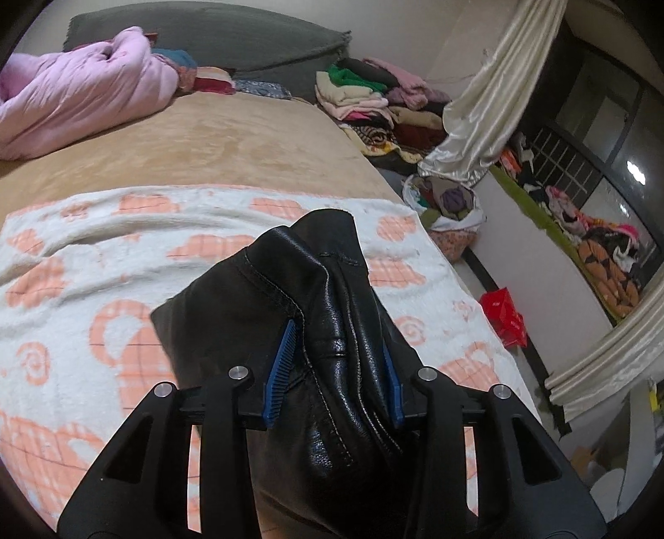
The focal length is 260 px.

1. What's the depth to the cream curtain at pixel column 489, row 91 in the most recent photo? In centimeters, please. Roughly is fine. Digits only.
120
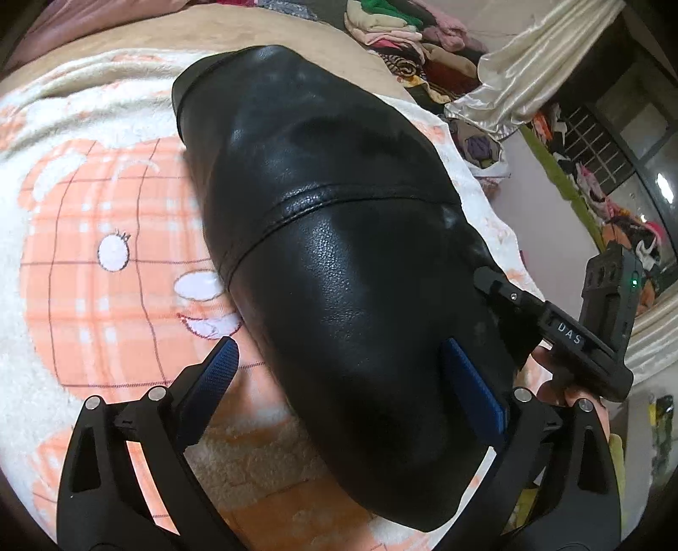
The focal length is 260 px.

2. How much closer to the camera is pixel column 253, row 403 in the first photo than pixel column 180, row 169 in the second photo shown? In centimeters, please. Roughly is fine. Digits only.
10
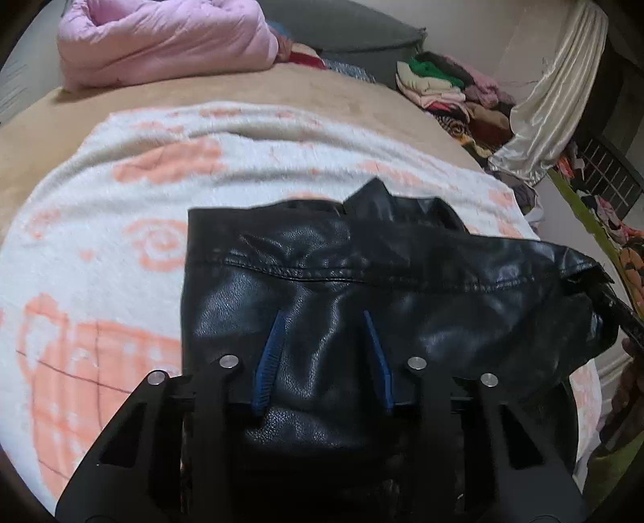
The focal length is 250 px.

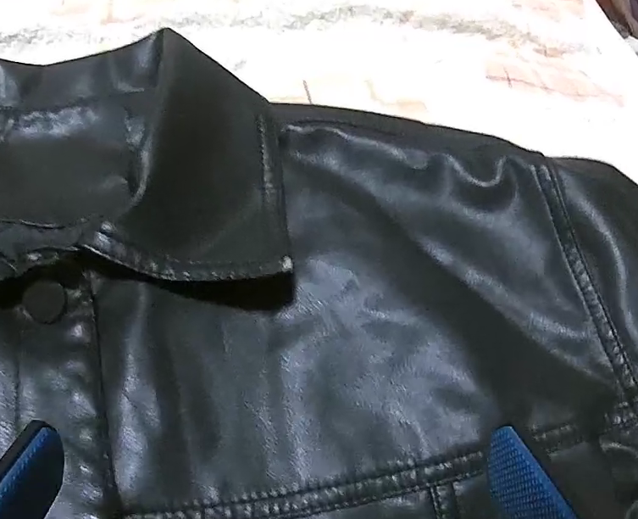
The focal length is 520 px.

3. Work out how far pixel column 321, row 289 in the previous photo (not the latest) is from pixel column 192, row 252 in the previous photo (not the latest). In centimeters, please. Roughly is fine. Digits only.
9
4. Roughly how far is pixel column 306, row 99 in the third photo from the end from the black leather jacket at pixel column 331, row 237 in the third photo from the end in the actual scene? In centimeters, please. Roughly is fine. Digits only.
7
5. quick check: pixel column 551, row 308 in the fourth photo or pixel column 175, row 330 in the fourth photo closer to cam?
pixel column 175, row 330 in the fourth photo
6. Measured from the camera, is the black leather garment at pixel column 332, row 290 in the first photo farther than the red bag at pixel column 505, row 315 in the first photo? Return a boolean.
False
